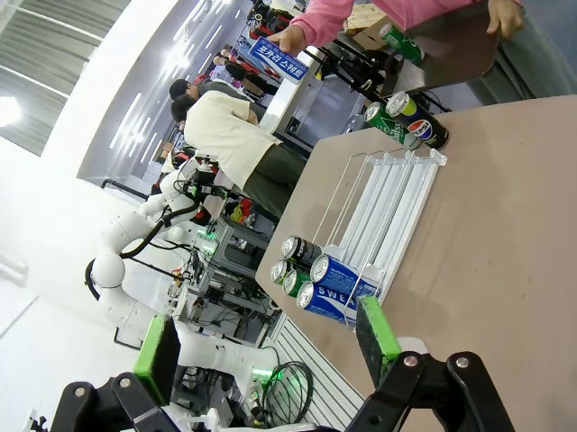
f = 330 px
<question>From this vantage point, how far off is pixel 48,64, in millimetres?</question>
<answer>Roughly 3523 millimetres.</answer>
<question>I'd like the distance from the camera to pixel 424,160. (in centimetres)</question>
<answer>It's 62.9 centimetres away.</answer>
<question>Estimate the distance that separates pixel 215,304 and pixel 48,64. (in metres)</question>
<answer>Best guess: 4.318 metres.</answer>
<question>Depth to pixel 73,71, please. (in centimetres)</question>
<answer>I'd estimate 369.9 centimetres.</answer>
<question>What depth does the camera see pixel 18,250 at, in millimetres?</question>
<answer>Approximately 3441 millimetres.</answer>
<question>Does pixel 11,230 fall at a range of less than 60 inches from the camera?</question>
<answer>no</answer>
